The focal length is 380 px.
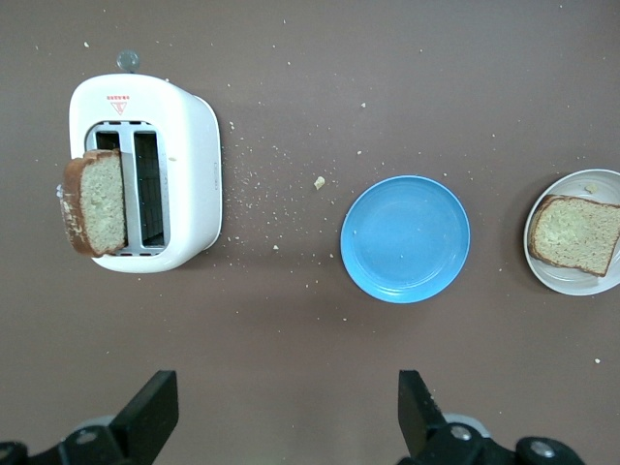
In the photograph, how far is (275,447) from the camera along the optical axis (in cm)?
66.2

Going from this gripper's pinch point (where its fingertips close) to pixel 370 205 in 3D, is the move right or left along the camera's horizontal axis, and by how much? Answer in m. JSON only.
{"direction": "right", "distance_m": 0.098}

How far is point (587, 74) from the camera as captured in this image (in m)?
0.552

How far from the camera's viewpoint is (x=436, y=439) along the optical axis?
10.2 cm

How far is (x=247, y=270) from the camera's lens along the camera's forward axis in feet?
1.972

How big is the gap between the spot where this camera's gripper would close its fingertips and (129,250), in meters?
0.338

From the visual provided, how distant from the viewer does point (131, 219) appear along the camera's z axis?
42.4cm

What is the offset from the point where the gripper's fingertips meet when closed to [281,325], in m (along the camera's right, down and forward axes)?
(-0.042, 0.085, 0.455)

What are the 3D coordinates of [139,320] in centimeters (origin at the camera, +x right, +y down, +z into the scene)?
(-28.7, 13.7, 61.4)

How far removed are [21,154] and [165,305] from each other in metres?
0.314

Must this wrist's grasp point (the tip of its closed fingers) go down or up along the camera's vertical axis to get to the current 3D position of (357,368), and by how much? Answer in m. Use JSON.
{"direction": "down", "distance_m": 0.161}

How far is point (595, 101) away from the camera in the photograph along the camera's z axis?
559mm

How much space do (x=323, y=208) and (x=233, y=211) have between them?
0.454ft

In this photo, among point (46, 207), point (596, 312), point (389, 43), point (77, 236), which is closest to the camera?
point (77, 236)

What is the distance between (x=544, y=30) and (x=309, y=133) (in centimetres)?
37.2

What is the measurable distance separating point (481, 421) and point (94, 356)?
677mm

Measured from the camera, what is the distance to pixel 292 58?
1.785 feet

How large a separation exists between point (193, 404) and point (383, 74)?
62.0 cm

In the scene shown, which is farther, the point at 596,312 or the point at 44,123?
the point at 596,312

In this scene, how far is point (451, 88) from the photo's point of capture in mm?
554

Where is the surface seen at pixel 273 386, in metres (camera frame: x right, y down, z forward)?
(-0.068, 0.255, 0.639)

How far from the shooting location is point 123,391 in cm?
63.8

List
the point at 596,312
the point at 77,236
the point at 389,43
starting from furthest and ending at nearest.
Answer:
the point at 596,312 > the point at 389,43 > the point at 77,236

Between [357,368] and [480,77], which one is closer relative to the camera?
[480,77]

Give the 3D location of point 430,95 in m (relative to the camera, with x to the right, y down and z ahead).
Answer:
(0.174, -0.210, 0.555)

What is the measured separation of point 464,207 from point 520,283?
0.524 feet

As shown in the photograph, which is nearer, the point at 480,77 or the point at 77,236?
the point at 77,236
